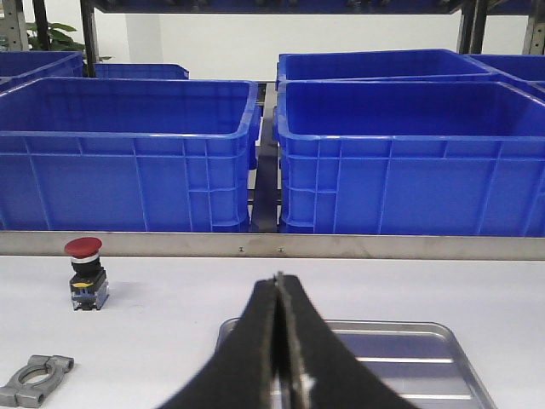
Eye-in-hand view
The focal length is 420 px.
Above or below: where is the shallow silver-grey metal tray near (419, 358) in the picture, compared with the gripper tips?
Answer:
The shallow silver-grey metal tray near (419, 358) appears below the gripper tips in the picture.
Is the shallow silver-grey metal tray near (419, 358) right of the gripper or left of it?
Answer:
Looks like right.
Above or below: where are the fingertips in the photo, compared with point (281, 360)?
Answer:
In the photo, the fingertips are above point (281, 360).
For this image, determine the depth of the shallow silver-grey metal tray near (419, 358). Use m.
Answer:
Somewhere near 0.397 m.
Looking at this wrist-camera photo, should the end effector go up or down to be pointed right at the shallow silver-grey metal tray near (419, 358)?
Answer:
Shift down, then it points at the shallow silver-grey metal tray near (419, 358).
